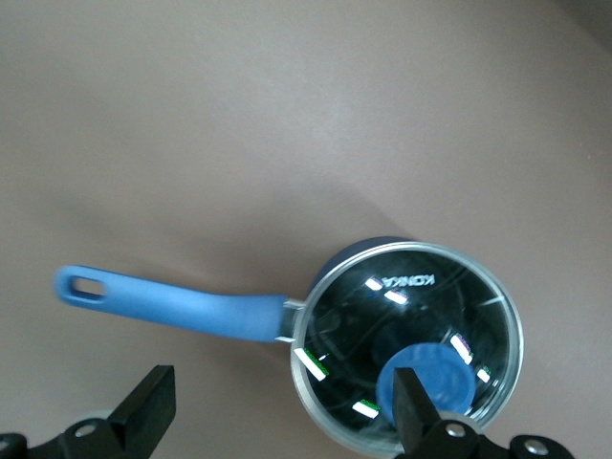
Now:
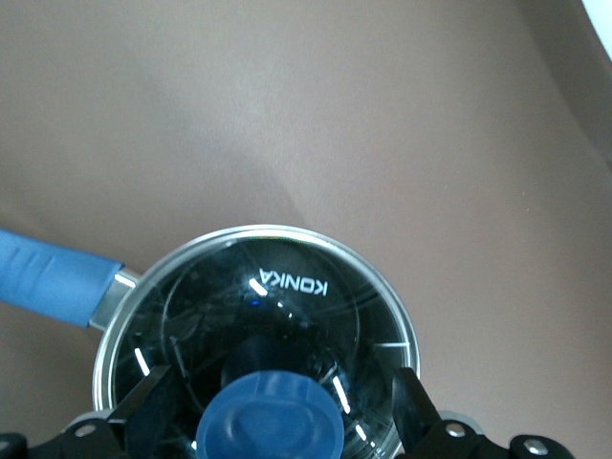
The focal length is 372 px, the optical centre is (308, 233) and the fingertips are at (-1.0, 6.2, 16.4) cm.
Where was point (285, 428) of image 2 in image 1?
[432, 379]
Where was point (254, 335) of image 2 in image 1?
[389, 322]
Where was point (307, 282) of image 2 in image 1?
[418, 278]
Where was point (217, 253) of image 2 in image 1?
[347, 271]
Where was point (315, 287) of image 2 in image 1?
[425, 280]
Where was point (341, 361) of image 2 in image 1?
[457, 327]
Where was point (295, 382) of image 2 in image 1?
[431, 349]
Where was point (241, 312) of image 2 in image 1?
[374, 309]
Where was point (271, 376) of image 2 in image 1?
[415, 348]
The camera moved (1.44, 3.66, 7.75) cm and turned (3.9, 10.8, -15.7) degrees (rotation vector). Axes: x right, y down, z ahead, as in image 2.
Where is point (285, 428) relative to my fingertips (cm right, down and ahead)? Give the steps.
Match in image 1: (432, 379)
Lens distortion: small
Corrected for the turn = (432, 379) rotated by (-3.9, -10.8, 15.7) degrees = (315, 422)
Shift in x = 315 − 285 = 30 px
Pixels from centre = 315 − 308 = 7 px
Depth = (focal length × move right − pixels from centre × move ahead) / shift = (372 × 1.44 − 7 × 7.75) / 30 = (535.68 − 54.25) / 30 = 481.43 / 30 = 16.0 cm
Right of the camera = (x − centre x) × depth / focal length = (285 − 308) × 16.0 / 372 = -1.0 cm
Down from the camera = (y − centre y) × depth / focal length = (428 − 233) × 16.0 / 372 = 8.4 cm
From the fingertips = (right, down, depth) − fingertips = (-1.0, 8.4, 16.0) − (-1.0, 6.2, 16.4) = (0.0, 2.2, -0.4) cm
Between the fingers? no
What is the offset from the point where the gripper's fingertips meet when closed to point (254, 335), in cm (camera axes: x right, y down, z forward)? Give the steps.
Match in image 1: (389, 322)
Lens distortion: small
Corrected for the turn = (389, 322) rotated by (-3.9, -10.8, 15.7) degrees = (289, 357)
Shift in x = 289 − 254 = 35 px
Pixels from centre = 289 − 308 = -19 px
Depth = (focal length × move right − pixels from centre × move ahead) / shift = (372 × 1.44 − (-19) × 7.75) / 35 = (535.68 − (-147.25)) / 35 = 682.93 / 35 = 19.5 cm
Right of the camera = (x − centre x) × depth / focal length = (254 − 308) × 19.5 / 372 = -2.8 cm
Down from the camera = (y − centre y) × depth / focal length = (335 − 233) × 19.5 / 372 = 5.3 cm
From the fingertips = (right, down, depth) − fingertips = (-2.8, 5.3, 19.5) − (-1.0, 6.2, 16.4) = (-1.8, -0.9, 3.1) cm
Between the fingers? no
